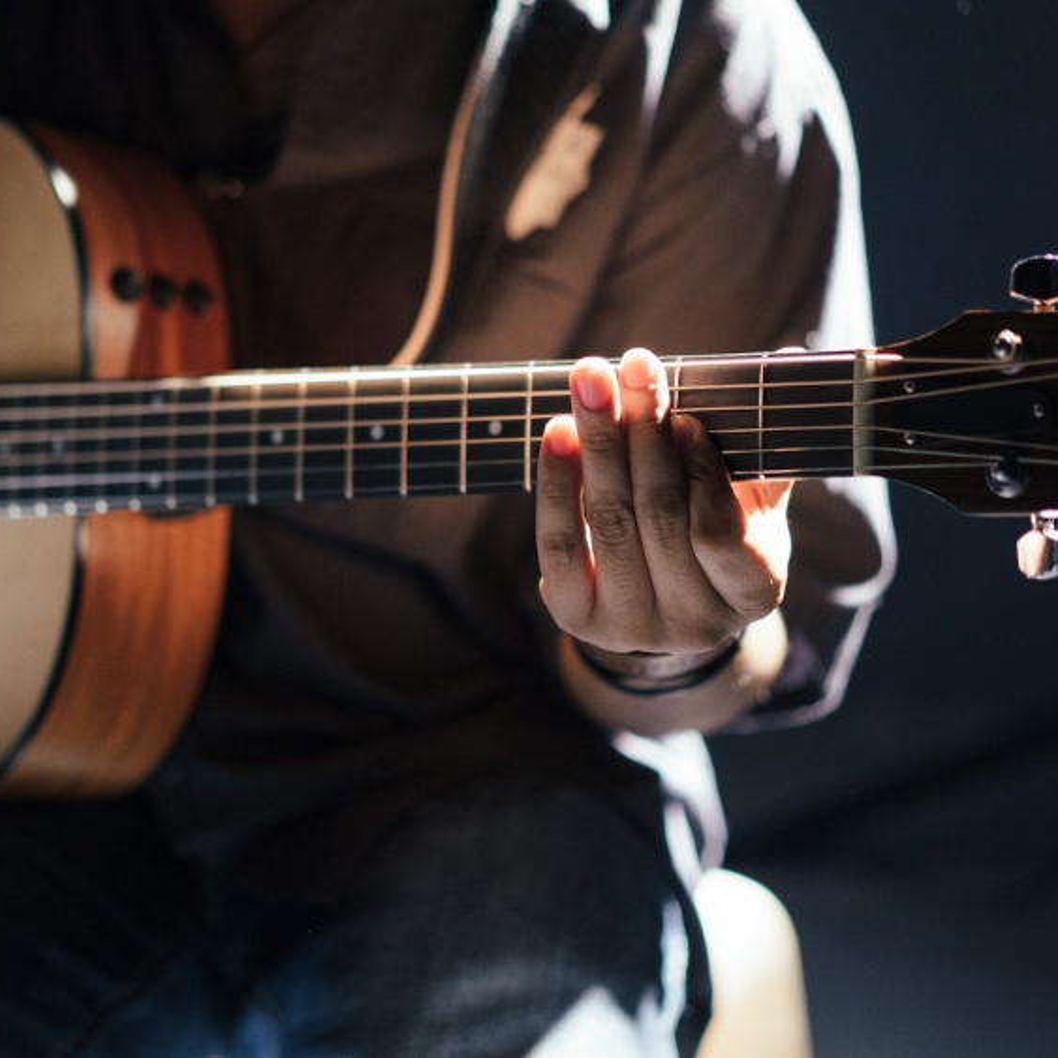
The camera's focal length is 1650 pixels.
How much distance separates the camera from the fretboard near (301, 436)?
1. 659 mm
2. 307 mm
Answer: 1. 659 mm
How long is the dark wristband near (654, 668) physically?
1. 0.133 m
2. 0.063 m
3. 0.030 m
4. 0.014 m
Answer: 2. 0.063 m
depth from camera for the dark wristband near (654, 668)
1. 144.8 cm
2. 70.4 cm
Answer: 2. 70.4 cm
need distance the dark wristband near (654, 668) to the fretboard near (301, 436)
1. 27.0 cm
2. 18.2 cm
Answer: 2. 18.2 cm
